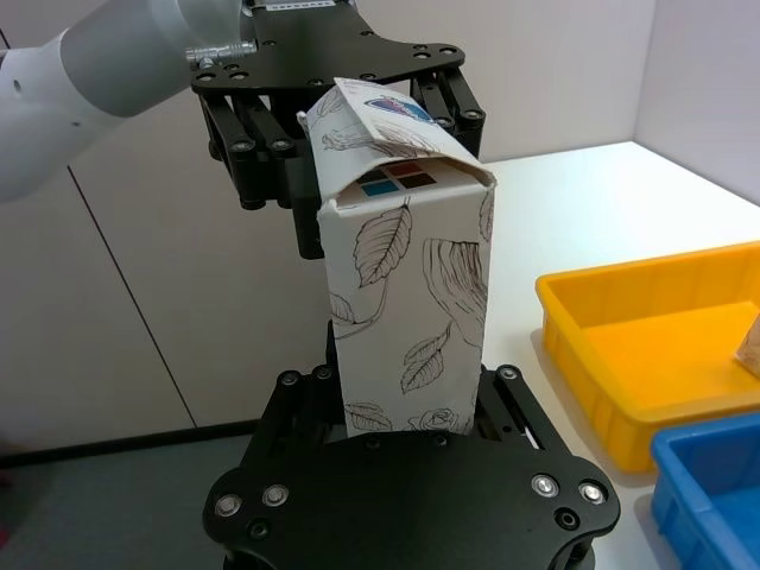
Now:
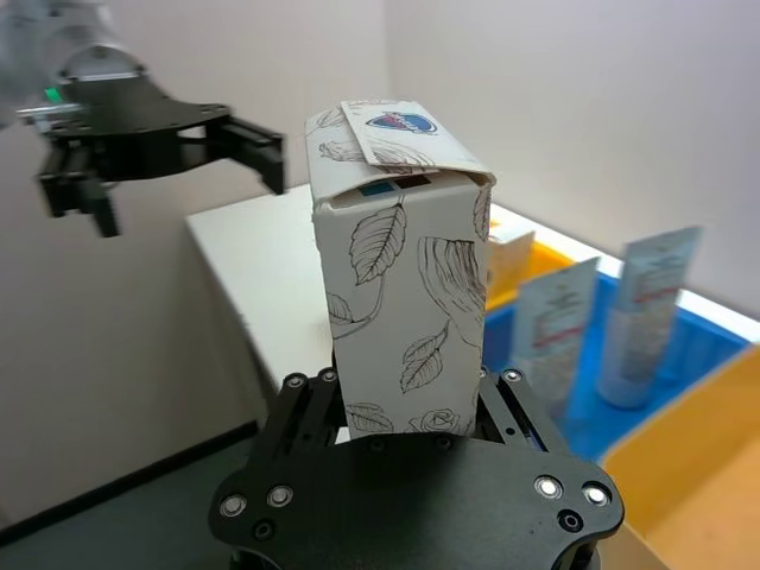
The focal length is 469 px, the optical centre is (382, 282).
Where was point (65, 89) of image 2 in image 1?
[248, 23]
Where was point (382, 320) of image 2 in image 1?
moved
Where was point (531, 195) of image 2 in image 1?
out of view
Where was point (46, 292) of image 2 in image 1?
[253, 242]
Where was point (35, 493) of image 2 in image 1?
[226, 413]
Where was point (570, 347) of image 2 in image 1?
out of view
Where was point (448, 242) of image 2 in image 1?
moved
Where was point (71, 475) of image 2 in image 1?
[254, 406]
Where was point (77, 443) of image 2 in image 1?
[262, 381]
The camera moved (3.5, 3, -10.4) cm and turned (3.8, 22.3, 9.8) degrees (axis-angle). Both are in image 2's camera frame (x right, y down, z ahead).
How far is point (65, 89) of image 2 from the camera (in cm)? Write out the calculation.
In image 1: (248, 23)
Lens distortion: small
Corrected for the turn = (248, 23) rotated by (-3.8, -22.3, -9.8) degrees = (-30, 55)
Disparity in x = -30 - 65 = -95 px
Pixels from centre = -30 - 382 = -412 px
Depth = (focal length * move right - pixels from centre * move ahead) / disparity = (469 * 3.5 - (-412) * (-10.4)) / (-95) = (1641.5 - 4284.8) / (-95) = -2643.3 / (-95) = 27.8 cm
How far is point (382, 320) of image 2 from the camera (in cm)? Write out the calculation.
In image 1: it moved, so can't triangulate
Depth by eye ~ 11.0 cm
